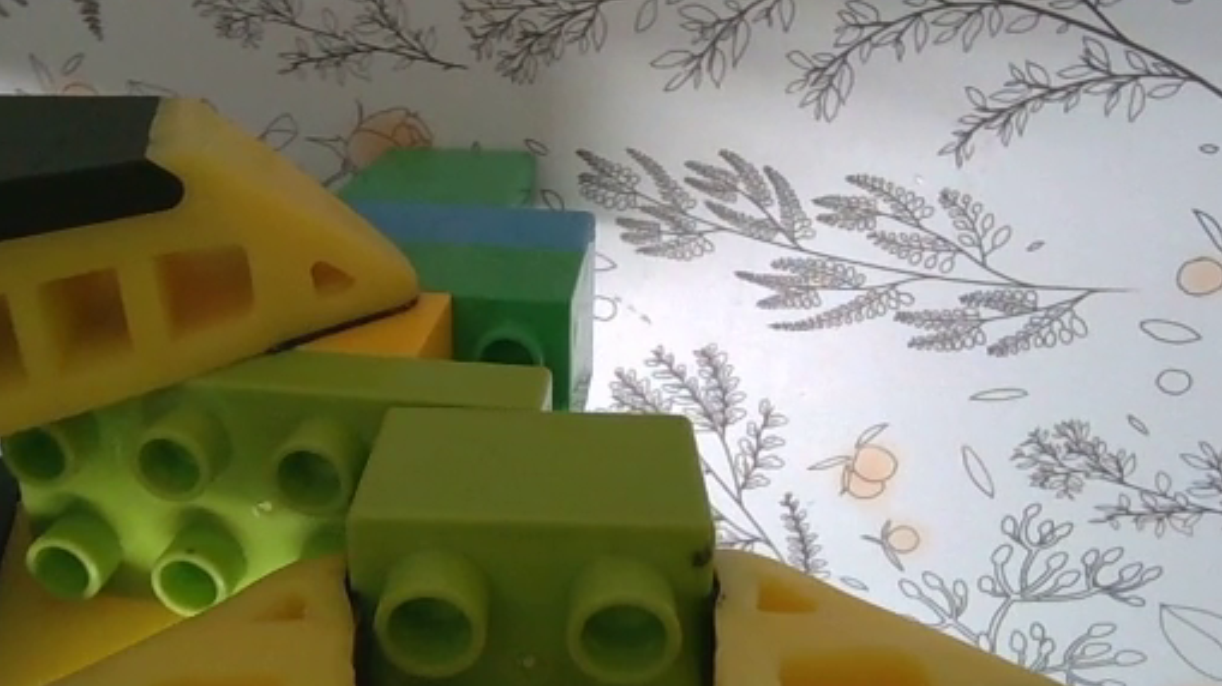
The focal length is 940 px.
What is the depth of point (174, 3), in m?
0.200
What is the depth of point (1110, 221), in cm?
18.2
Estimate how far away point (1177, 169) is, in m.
0.177
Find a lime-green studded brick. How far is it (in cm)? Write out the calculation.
Position in the image: (529, 552)
Endpoints: (358, 610), (708, 621)
Apparent span = √((708 - 358)² + (621 - 610)²) = 350 px
Physical span ≈ 3.0 cm
Depth = focal length × physical span / apparent span = 940 × 3.0 / 350 = 8.1 cm
